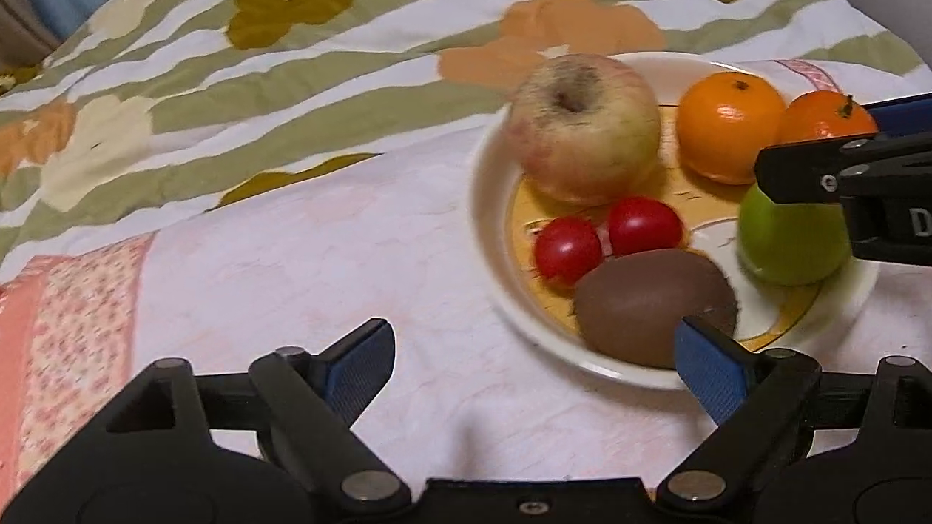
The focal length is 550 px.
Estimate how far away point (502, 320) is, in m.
0.24
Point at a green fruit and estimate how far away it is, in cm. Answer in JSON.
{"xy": [796, 243], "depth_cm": 20.9}
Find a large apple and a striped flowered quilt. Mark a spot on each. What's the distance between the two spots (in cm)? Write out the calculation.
Large apple: pixel (582, 130), depth ≈ 23.2 cm
Striped flowered quilt: pixel (237, 76), depth ≈ 69.5 cm
Gap in the image plane ≈ 47.0 cm
Depth gap = 69.5 - 23.2 = 46.3 cm
Distance = √(gap in the image plane² + depth gap²) = √(47.0² + 46.3²) = 66.0 cm
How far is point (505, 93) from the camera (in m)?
0.63
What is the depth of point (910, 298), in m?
0.23
